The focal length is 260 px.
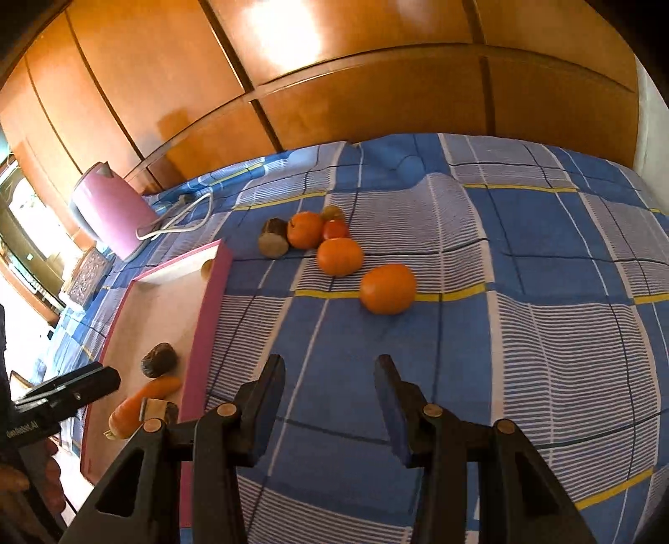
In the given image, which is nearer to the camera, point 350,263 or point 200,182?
point 350,263

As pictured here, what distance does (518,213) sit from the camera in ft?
0.658

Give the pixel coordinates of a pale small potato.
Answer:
(206,268)

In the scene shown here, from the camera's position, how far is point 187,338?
0.769 ft

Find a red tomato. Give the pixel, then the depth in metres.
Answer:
(335,229), 0.234 metres

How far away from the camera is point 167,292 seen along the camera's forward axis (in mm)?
300

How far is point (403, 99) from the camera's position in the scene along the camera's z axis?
1.006 feet

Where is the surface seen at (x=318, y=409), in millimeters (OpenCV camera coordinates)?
(-7, 77, 157)

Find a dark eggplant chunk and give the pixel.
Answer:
(274,237)

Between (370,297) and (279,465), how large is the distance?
13.0 cm

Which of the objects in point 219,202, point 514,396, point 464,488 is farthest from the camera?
point 219,202

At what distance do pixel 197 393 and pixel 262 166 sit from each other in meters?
0.425

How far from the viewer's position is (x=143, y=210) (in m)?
0.445

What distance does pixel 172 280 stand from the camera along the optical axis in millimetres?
314

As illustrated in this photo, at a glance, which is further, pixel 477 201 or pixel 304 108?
pixel 304 108

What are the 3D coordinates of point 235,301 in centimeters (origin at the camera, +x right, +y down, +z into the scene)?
(-9.5, 1.0, 25.0)

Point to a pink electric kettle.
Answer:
(111, 214)

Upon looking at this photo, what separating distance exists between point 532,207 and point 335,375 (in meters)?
0.257

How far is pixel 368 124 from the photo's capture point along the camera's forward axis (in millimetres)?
359

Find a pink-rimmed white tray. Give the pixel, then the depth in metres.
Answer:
(209, 318), 0.222 metres

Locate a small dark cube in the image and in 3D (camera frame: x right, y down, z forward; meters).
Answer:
[157, 409], at (-0.139, 0.095, 0.158)

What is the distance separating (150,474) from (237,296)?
8.72 inches

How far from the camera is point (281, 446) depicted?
0.146 metres
